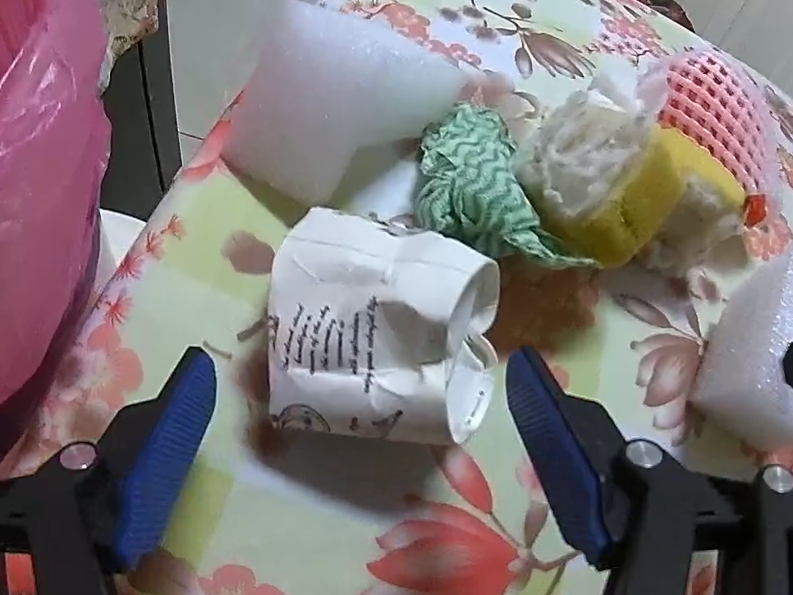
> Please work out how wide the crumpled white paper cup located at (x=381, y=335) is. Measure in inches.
2.4 inches
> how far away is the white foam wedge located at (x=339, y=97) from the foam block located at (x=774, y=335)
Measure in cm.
18.9 centimeters
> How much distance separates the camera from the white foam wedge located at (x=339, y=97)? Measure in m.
0.173 meters
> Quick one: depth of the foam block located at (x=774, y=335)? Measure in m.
0.142 meters
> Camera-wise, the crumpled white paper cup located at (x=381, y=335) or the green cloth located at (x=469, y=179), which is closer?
the crumpled white paper cup
